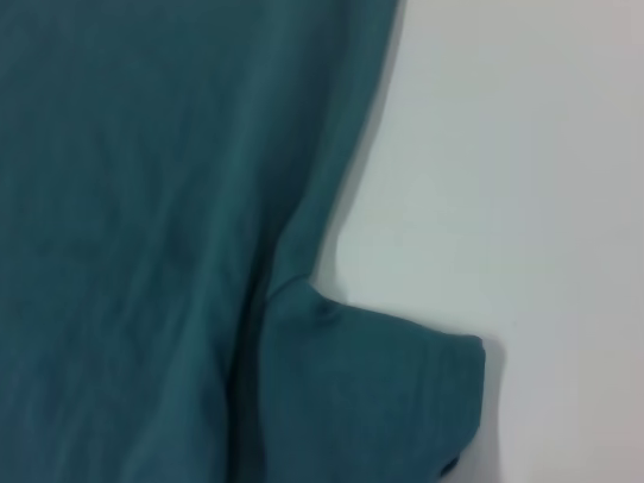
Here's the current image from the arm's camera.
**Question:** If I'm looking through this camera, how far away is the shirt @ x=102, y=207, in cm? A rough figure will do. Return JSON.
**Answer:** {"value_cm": 31}

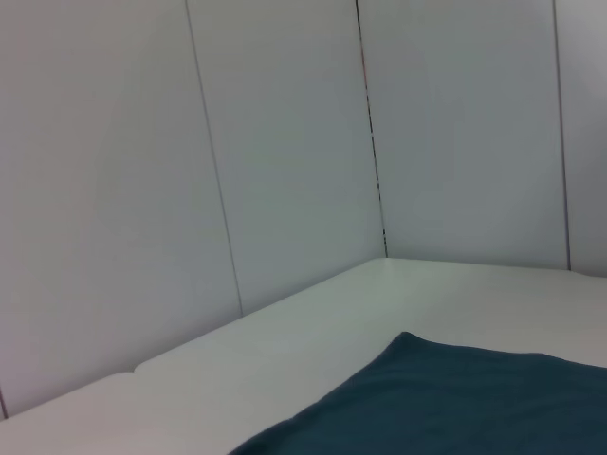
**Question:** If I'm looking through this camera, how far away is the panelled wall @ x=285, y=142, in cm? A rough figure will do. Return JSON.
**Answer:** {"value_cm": 103}

